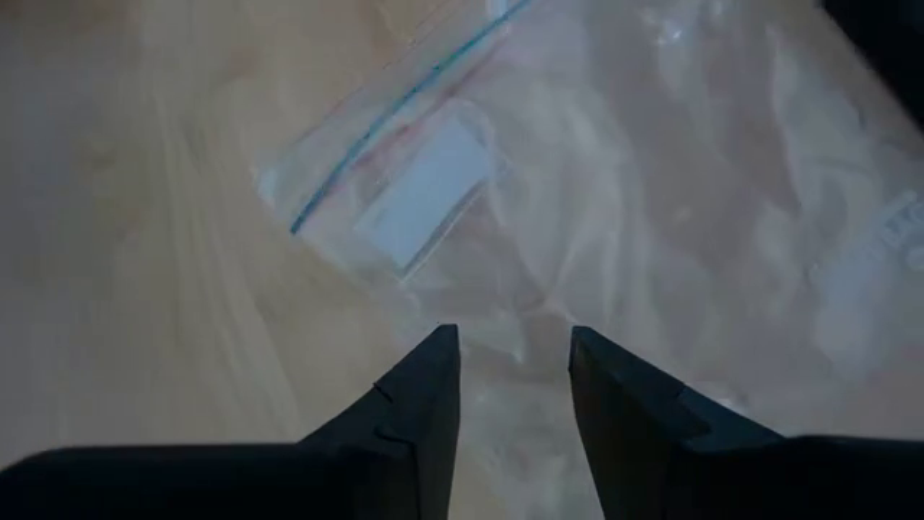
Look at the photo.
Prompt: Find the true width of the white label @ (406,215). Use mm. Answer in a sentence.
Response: I'd put it at 21 mm.

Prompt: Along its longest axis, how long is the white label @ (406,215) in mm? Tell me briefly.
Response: 48 mm or so.

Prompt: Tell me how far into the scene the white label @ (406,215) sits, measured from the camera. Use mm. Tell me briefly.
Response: Looks like 157 mm.

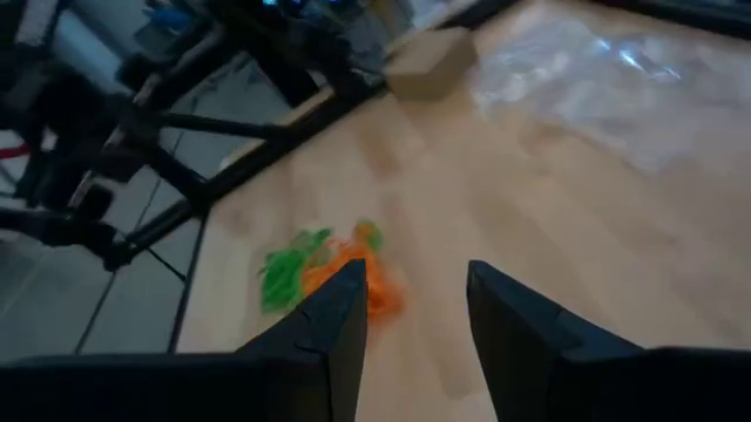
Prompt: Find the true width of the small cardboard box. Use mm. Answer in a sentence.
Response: I'd put it at 142 mm.

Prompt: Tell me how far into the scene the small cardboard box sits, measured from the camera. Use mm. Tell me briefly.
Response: Looks like 545 mm.

